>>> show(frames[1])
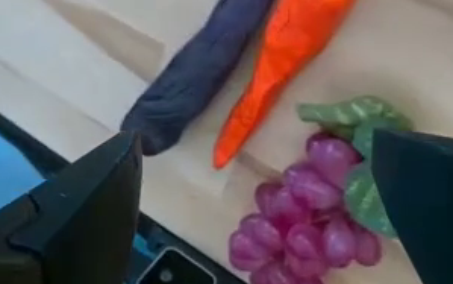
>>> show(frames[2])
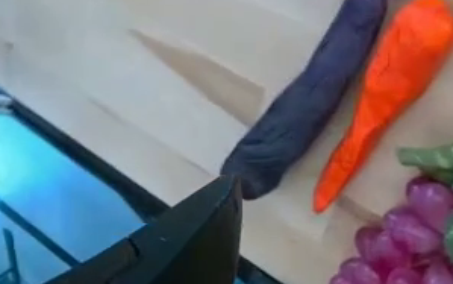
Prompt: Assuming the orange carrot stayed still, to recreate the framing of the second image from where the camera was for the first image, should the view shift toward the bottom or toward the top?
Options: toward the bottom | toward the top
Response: toward the top

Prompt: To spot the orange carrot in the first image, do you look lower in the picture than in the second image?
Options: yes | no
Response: no

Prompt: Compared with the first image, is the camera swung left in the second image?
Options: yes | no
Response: yes

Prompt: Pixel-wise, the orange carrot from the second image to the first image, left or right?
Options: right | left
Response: left

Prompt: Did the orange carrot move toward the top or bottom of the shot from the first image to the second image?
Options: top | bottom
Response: bottom

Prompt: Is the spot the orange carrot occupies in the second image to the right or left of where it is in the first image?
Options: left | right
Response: right

